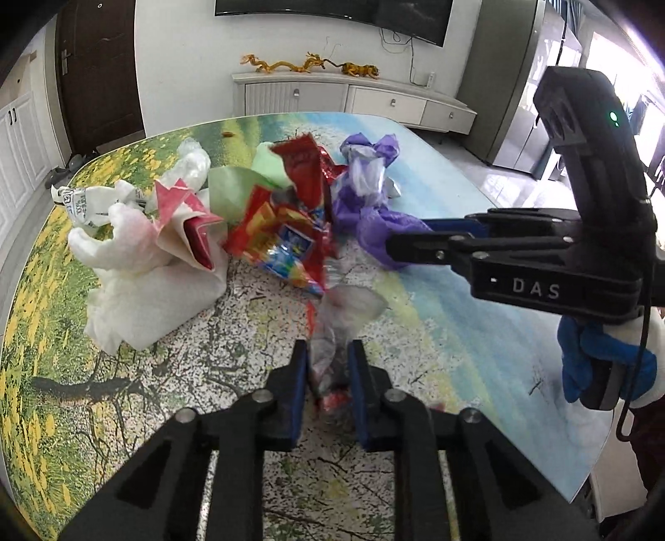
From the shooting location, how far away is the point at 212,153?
255 millimetres

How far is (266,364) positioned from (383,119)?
461mm

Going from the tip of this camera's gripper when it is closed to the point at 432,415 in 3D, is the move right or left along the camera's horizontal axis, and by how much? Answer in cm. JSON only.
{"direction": "right", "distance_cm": 3.5}

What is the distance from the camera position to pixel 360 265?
17.4 cm

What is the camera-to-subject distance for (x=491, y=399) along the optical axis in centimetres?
12.3

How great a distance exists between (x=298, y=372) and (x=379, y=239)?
10.1 centimetres

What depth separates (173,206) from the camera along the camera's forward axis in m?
0.115

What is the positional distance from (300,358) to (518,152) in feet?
8.312

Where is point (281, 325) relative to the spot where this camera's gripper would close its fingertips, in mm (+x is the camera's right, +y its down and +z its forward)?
(-26, -10, 10)

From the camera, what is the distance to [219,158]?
0.248 metres

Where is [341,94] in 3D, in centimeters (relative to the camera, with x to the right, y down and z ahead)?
(7.3, -106.4, 117.9)

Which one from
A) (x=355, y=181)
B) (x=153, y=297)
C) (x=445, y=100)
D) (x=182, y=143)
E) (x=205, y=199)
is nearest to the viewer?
(x=153, y=297)

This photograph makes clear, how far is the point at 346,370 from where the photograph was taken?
10.6cm

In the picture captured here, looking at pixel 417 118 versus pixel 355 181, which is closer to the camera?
pixel 355 181

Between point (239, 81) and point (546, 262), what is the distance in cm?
140.0

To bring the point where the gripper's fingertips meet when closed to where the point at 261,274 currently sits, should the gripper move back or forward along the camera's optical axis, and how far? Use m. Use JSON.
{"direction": "forward", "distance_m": 0.029}

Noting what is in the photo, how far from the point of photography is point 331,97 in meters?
1.181

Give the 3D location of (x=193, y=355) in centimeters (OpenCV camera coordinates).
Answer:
(-7.4, 4.1, 12.2)

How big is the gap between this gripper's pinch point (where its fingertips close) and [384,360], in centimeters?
3.3

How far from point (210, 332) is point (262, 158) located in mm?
127

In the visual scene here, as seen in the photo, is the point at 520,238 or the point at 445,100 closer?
the point at 520,238

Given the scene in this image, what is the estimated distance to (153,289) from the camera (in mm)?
115

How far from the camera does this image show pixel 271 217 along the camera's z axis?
12.0 centimetres

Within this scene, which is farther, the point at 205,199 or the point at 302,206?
the point at 205,199

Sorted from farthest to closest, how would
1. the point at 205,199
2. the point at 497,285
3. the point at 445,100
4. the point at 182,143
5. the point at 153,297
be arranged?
the point at 445,100 > the point at 182,143 > the point at 205,199 > the point at 153,297 > the point at 497,285

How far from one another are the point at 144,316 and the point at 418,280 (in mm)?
175

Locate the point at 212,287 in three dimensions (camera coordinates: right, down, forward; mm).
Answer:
(-69, 4, 139)
